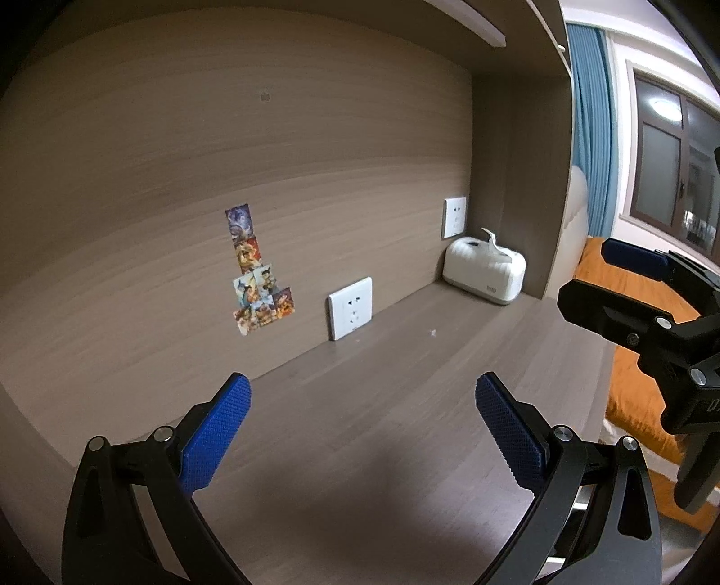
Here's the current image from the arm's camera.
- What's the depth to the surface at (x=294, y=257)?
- 35.0 cm.
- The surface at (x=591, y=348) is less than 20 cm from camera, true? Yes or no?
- No.
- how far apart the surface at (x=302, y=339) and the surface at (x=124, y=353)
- 26.0 cm.
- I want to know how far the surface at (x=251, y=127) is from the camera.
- 23.9 cm.
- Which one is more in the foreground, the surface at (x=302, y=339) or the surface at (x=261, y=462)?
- The surface at (x=261, y=462).
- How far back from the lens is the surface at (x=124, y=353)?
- 23.1 cm.
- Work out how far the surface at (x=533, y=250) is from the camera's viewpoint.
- 51.3 cm.
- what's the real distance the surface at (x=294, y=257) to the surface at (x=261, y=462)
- 25.9 cm.
